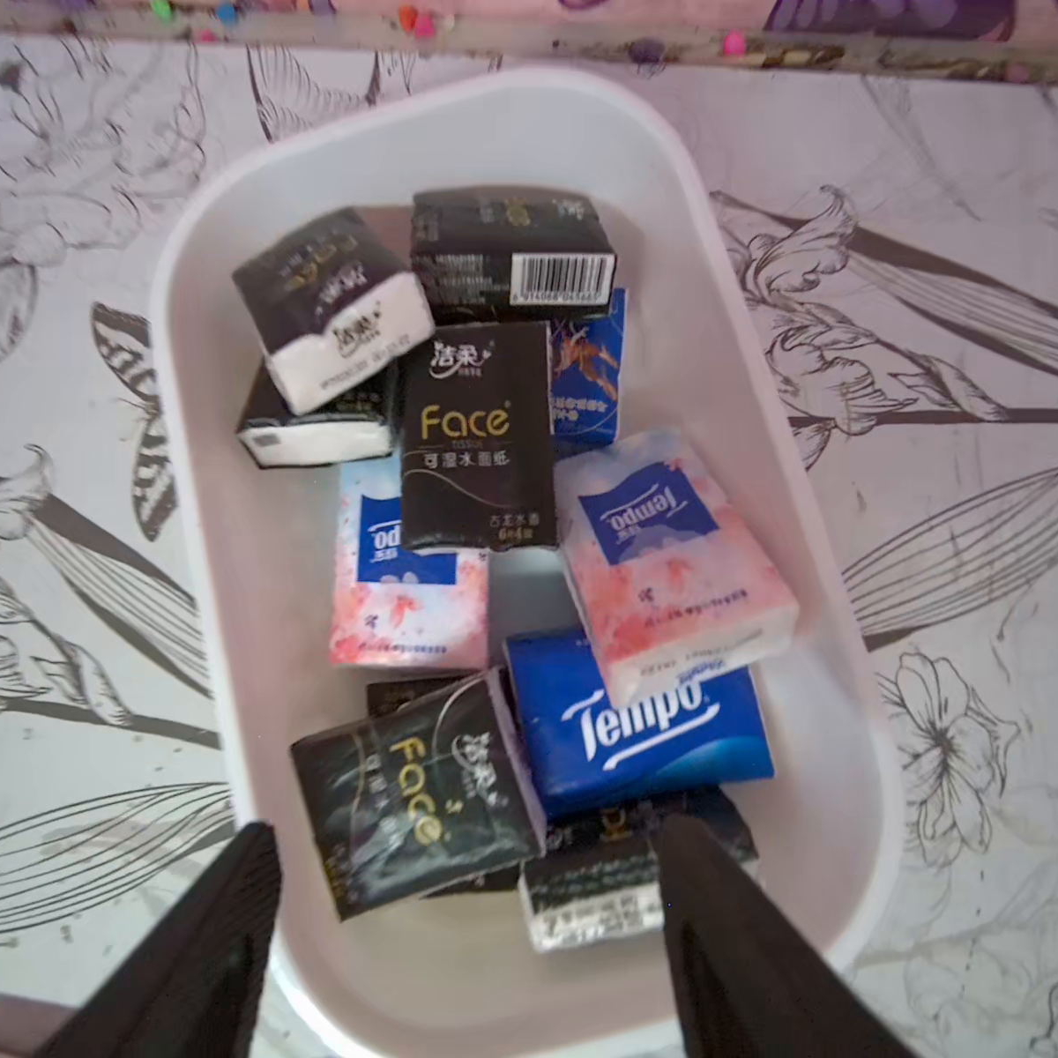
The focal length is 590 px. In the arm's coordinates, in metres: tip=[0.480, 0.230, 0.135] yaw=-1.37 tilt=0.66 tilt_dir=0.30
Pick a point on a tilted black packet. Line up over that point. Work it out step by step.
Tilted black packet: at (415, 795)
Spot straight below the gripper: (489, 766)
Offset right in the picture: about -0.021 m
Offset up in the picture: about -0.008 m
Picture right, in the arm's axes = (cos(yaw), sin(yaw)) = (cos(-1.37), sin(-1.37)) = (0.199, -0.980)
Picture up, in the arm's axes = (-sin(yaw), cos(yaw)) = (0.980, 0.199)
Move = offset right * picture right + offset up * picture up = -0.021 * (0.199, -0.980) + (-0.008) * (0.980, 0.199) = (-0.012, 0.019) m
Target = tip + move = (0.480, 0.230) + (-0.012, 0.019) = (0.468, 0.249) m
Distance to move = sqrt((-0.012)^2 + 0.019^2) = 0.022 m
Lined up already (within 0.02 m)? 0.022 >= 0.02, so no
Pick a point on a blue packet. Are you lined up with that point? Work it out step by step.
Blue packet: at (637, 732)
Spot straight below the gripper: (489, 766)
Offset right in the picture: about 0.044 m
Offset up in the picture: about 0.007 m
Picture right, in the arm's axes = (cos(yaw), sin(yaw)) = (cos(-1.37), sin(-1.37)) = (0.199, -0.980)
Picture up, in the arm's axes = (-sin(yaw), cos(yaw)) = (0.980, 0.199)
Move = offset right * picture right + offset up * picture up = 0.044 * (0.199, -0.980) + 0.007 * (0.980, 0.199) = (0.016, -0.042) m
Target = tip + move = (0.480, 0.230) + (0.016, -0.042) = (0.496, 0.188) m
Distance to move = sqrt(0.016^2 + (-0.042)^2) = 0.045 m
Lined up (within 0.02 m)? 0.045 >= 0.02, so no
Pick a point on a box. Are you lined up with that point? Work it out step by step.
Box: at (234, 550)
Spot straight below the gripper: (489, 766)
Offset right in the picture: about -0.075 m
Offset up in the picture: about 0.056 m
Picture right, in the arm's axes = (cos(yaw), sin(yaw)) = (cos(-1.37), sin(-1.37)) = (0.199, -0.980)
Picture up, in the arm's axes = (-sin(yaw), cos(yaw)) = (0.980, 0.199)
Move = offset right * picture right + offset up * picture up = -0.075 * (0.199, -0.980) + 0.056 * (0.980, 0.199) = (0.040, 0.085) m
Target = tip + move = (0.480, 0.230) + (0.040, 0.085) = (0.520, 0.315) m
Distance to move = sqrt(0.040^2 + 0.085^2) = 0.094 m
Lined up (within 0.02 m)? 0.094 >= 0.02, so no
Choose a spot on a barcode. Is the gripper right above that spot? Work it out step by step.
Barcode: at (558, 274)
Spot straight below the gripper: (489, 766)
Offset right in the picture: about 0.020 m
Offset up in the picture: about 0.136 m
Picture right, in the arm's axes = (cos(yaw), sin(yaw)) = (cos(-1.37), sin(-1.37)) = (0.199, -0.980)
Picture up, in the arm's axes = (-sin(yaw), cos(yaw)) = (0.980, 0.199)
Move = offset right * picture right + offset up * picture up = 0.020 * (0.199, -0.980) + 0.136 * (0.980, 0.199) = (0.137, 0.007) m
Target = tip + move = (0.480, 0.230) + (0.137, 0.007) = (0.617, 0.237) m
Distance to move = sqrt(0.137^2 + 0.007^2) = 0.137 m
Lined up (within 0.02 m)? 0.137 >= 0.02, so no
